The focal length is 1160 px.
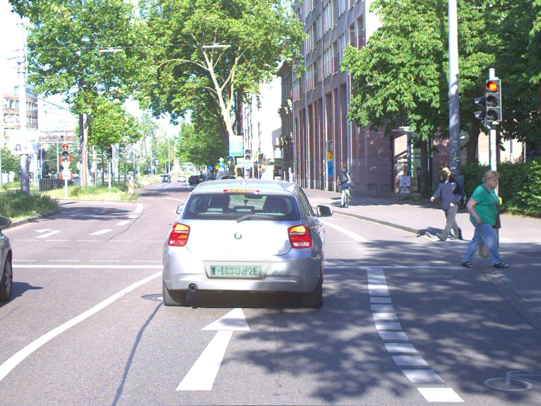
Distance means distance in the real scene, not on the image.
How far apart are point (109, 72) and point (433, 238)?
43.4 m

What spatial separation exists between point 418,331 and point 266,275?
1741 mm

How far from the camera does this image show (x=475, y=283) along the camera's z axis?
16151 millimetres

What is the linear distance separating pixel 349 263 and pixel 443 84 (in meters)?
24.8

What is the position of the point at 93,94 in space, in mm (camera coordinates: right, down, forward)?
(-10540, -6420, 68986)

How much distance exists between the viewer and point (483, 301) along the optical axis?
13782 mm

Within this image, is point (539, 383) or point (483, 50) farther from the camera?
point (483, 50)

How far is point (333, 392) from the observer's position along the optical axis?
834cm

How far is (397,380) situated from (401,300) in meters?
5.07

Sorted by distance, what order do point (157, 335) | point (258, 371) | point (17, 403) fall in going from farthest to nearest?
point (157, 335), point (258, 371), point (17, 403)

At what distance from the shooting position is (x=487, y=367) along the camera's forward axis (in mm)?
9375

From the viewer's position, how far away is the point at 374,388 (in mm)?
8490

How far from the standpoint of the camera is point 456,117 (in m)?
46.4

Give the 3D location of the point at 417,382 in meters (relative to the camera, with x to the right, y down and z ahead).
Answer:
(1.11, 1.35, 8.79)

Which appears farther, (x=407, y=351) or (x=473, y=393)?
(x=407, y=351)

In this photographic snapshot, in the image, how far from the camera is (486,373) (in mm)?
9109

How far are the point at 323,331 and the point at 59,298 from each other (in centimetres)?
390

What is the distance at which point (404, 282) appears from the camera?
16.2m

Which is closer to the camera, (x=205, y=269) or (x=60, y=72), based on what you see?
(x=205, y=269)

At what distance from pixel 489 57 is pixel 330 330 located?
111ft

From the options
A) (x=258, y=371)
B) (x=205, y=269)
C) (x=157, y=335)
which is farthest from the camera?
(x=205, y=269)

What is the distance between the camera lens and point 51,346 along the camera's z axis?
33.7 feet

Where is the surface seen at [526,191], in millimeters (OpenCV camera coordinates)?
(7917, -354, 35970)
